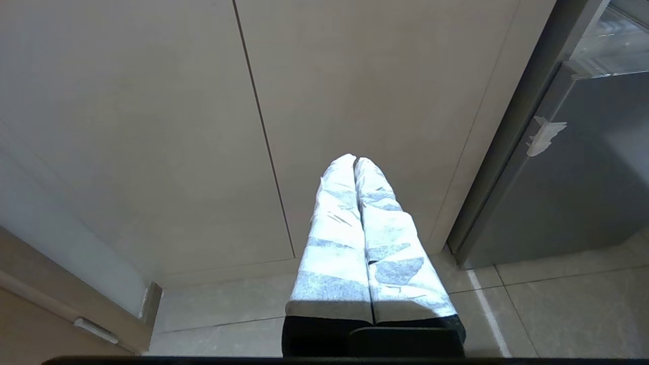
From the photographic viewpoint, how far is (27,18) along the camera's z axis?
48.9 cm

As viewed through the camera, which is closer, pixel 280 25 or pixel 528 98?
pixel 280 25

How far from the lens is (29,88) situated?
1.889 feet

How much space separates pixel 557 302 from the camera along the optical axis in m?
1.090

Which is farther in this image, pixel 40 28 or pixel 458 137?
pixel 458 137

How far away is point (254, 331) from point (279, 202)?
51.8 cm

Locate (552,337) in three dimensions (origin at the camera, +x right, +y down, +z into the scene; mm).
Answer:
(712, 479, 1035)

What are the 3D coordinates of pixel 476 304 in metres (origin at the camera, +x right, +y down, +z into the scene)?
(0.505, 0.400, 1.109)

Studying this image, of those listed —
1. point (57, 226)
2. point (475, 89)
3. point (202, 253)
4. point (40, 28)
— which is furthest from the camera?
point (202, 253)

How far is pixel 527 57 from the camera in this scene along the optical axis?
0.630 m

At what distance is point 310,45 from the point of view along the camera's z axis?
1.850ft

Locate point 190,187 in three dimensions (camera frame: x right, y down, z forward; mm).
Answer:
(-337, 5, 820)

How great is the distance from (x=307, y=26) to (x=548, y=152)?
57.7 cm

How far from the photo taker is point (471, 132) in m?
0.766

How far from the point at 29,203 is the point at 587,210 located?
144.1 cm

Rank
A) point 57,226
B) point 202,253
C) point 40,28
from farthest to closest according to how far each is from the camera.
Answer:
point 202,253, point 57,226, point 40,28

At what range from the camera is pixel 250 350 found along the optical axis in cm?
108.2

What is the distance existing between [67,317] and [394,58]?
974 mm

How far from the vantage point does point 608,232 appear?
1078mm

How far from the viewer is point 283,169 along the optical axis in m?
0.798

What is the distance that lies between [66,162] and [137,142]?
0.178 metres

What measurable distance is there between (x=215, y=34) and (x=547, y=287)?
49.22 inches

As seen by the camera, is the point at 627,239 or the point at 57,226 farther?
the point at 627,239
